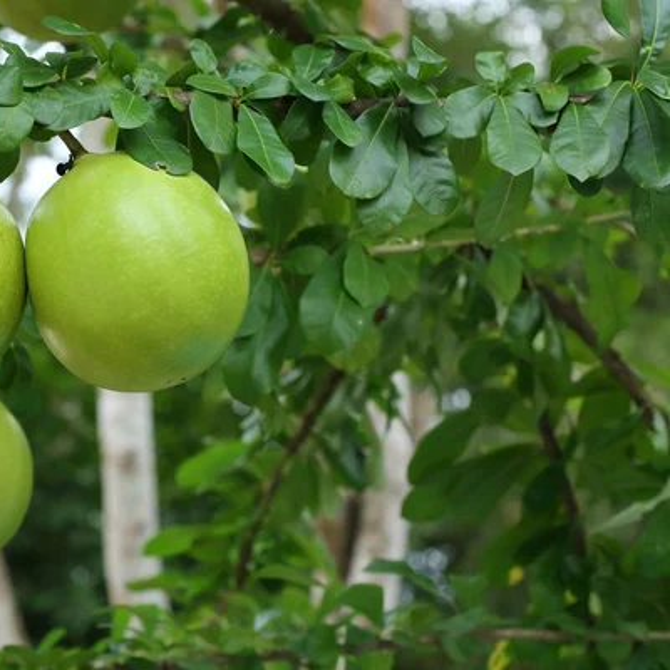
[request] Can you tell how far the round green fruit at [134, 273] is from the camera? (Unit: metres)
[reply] about 1.342 m
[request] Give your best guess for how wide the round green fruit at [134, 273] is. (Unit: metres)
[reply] about 0.165 m
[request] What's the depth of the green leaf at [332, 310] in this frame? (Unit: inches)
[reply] about 62.1 in
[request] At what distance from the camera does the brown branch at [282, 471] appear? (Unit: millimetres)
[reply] about 2173 mm
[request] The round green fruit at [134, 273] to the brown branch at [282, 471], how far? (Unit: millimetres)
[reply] about 872 mm
